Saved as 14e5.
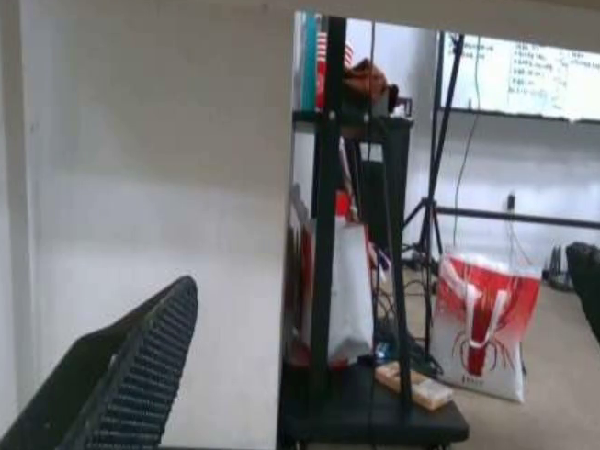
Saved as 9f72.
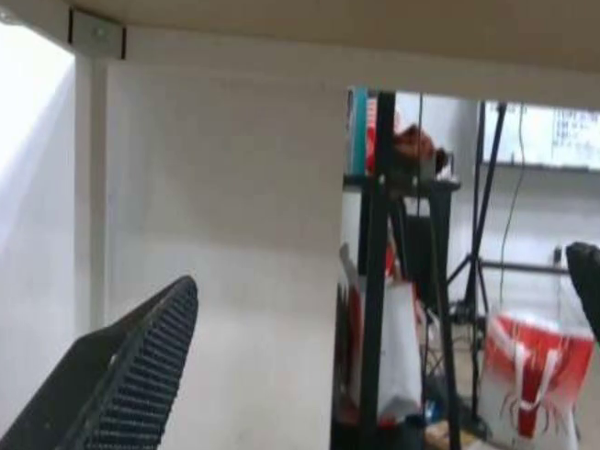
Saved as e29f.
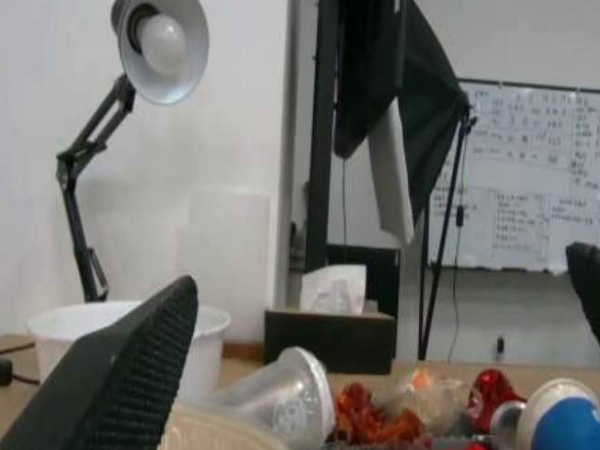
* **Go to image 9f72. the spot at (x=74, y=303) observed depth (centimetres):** 84
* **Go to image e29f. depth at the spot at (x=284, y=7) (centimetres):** 85
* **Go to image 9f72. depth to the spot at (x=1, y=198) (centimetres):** 90
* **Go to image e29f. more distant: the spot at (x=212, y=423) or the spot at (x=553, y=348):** spot at (x=553, y=348)
